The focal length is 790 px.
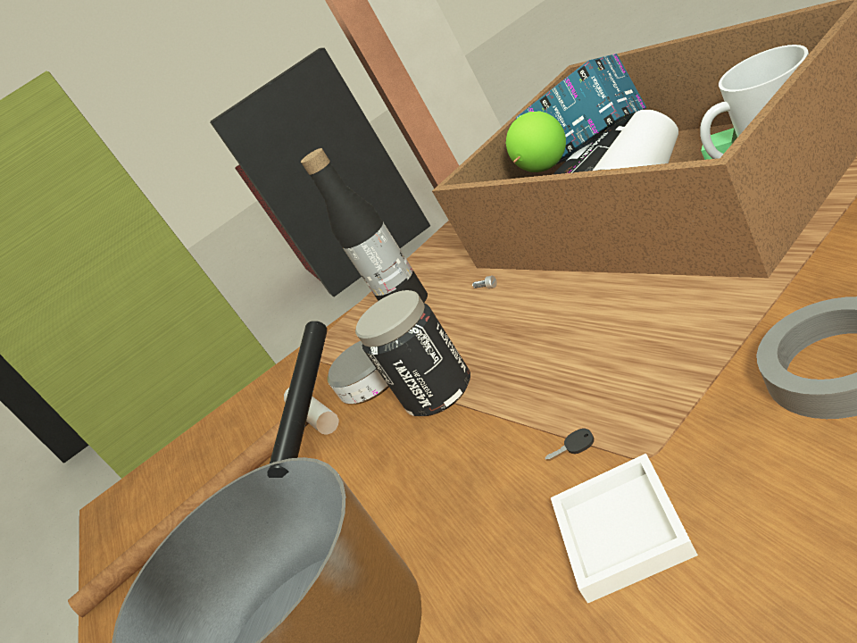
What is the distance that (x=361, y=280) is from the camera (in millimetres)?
3179

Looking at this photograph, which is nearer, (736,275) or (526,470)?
(526,470)

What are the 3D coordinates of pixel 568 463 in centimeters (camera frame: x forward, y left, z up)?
(65.1, -11.5, -11.7)

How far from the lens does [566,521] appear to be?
1.902ft

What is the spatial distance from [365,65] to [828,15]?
1994mm

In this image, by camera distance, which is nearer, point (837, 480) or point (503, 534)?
point (837, 480)

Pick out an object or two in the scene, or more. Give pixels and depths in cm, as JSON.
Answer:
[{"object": "tray", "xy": [620, 529], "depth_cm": 56.5}, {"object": "bolt", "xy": [486, 282], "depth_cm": 95.0}]

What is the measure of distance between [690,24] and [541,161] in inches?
123.00

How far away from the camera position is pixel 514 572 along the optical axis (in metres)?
0.587

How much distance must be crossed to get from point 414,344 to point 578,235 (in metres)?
0.222

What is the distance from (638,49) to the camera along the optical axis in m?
0.999

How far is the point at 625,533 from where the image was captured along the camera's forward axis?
56.0cm

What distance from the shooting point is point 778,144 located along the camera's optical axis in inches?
27.57

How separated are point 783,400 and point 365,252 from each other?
53.8 cm

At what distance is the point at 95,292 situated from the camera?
229.5cm

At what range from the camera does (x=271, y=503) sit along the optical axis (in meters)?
0.676

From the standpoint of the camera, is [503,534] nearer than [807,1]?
Yes

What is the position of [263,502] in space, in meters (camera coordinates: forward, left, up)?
(0.675, 0.140, -0.154)
